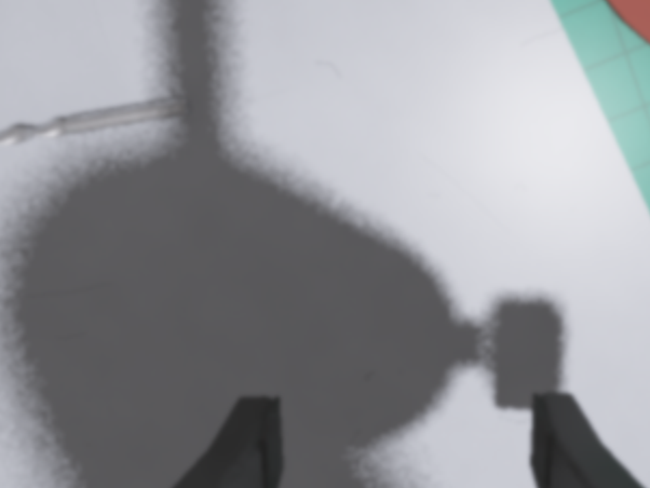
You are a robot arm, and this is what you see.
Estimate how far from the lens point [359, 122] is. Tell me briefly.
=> Estimated at 176mm.
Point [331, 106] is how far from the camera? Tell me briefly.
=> 175mm from the camera.
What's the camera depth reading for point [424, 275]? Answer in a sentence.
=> Point [424, 275] sits about 186mm away.
